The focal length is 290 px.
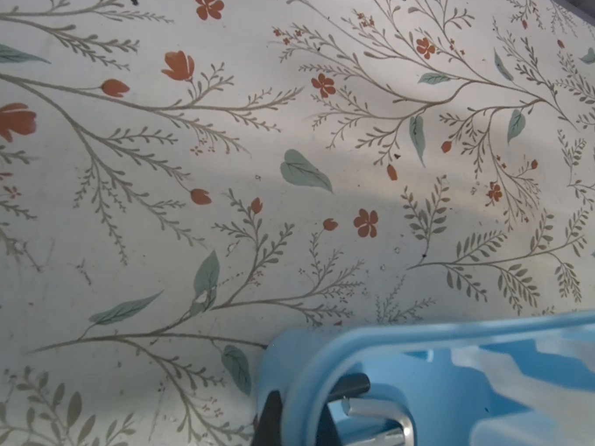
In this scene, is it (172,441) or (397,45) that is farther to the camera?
(397,45)

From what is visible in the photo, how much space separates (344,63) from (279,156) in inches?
2.98

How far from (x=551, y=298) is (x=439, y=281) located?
99mm

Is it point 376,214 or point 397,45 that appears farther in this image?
point 397,45

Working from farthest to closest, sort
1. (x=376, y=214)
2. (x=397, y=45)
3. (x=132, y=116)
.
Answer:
(x=397, y=45)
(x=376, y=214)
(x=132, y=116)

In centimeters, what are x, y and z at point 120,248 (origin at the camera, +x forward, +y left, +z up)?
(13.0, 7.9, -1.1)

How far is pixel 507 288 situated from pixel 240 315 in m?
0.178

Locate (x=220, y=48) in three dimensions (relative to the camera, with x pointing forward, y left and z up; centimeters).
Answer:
(16.4, 4.2, 8.8)

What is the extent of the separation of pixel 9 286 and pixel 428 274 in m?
0.204

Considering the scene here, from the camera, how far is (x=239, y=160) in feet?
0.509

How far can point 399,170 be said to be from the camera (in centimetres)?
18.7

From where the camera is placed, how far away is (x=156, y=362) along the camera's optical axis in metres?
0.125

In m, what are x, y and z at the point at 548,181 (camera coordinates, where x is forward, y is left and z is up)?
(0.231, -0.194, 0.029)

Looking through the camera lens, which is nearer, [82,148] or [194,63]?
[82,148]

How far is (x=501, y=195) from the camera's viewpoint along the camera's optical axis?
0.212 metres

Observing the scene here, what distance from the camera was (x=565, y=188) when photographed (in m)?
0.236

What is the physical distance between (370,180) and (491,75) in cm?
14.3

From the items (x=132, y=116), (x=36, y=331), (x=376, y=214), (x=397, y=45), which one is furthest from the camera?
(x=397, y=45)

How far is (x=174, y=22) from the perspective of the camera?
0.520ft

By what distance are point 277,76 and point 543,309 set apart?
0.229 metres

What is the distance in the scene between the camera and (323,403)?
7.7 cm

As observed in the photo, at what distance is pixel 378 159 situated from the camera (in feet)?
0.603

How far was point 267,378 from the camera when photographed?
135 millimetres
